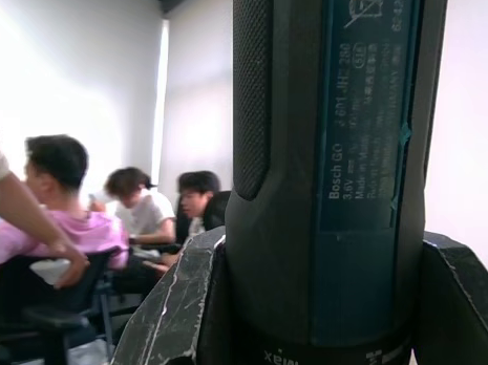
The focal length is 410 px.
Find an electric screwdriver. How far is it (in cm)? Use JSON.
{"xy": [338, 21], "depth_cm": 5.9}
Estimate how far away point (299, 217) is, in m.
0.065
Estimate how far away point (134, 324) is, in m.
0.063
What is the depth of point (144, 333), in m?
0.061
